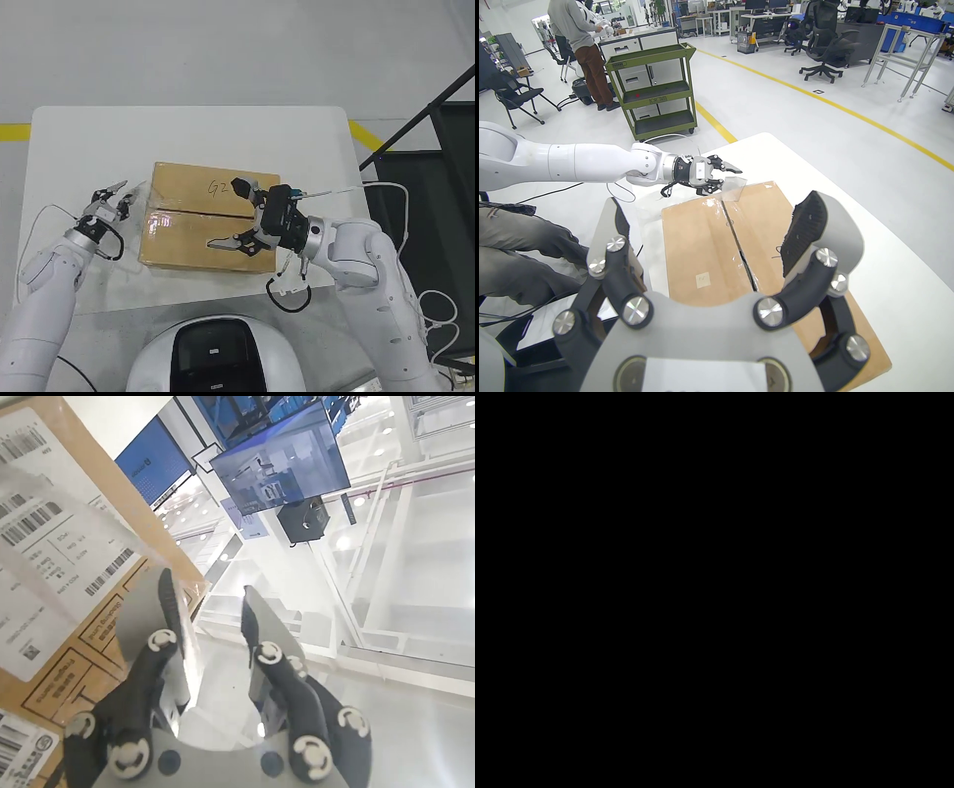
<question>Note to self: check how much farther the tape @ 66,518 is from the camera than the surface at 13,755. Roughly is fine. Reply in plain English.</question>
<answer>Looks like 1 inch.</answer>
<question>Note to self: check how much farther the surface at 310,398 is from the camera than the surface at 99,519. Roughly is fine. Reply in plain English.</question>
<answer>Looks like 139 inches.</answer>
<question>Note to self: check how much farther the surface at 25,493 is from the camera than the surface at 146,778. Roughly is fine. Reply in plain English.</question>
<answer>Looks like 2 inches.</answer>
